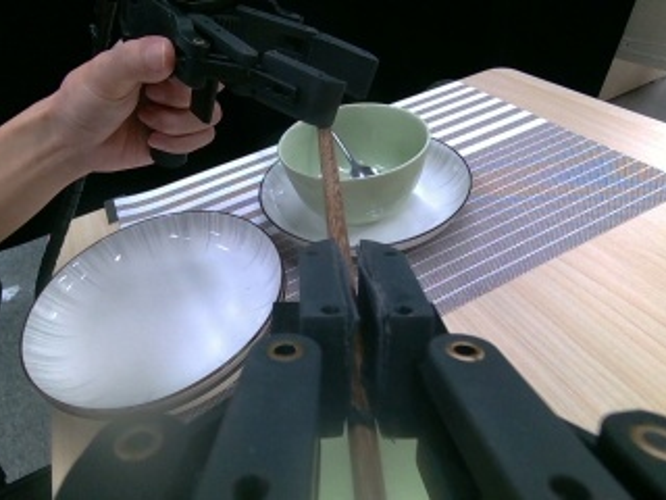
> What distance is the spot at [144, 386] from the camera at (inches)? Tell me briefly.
Relative to the camera, the spot at [144, 386] sits at a depth of 11.1 inches.
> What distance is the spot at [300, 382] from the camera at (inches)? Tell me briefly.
Relative to the camera, the spot at [300, 382] sits at a depth of 2.5 inches.
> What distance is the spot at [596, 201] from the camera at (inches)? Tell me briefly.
Relative to the camera, the spot at [596, 201] sits at a depth of 15.4 inches.
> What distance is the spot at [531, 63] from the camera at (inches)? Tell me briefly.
Relative to the camera, the spot at [531, 63] sits at a depth of 58.2 inches.
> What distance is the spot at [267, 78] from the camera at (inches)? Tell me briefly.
Relative to the camera, the spot at [267, 78] sits at a depth of 8.1 inches.
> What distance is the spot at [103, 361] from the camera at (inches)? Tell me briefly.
Relative to the camera, the spot at [103, 361] sits at a depth of 11.7 inches.
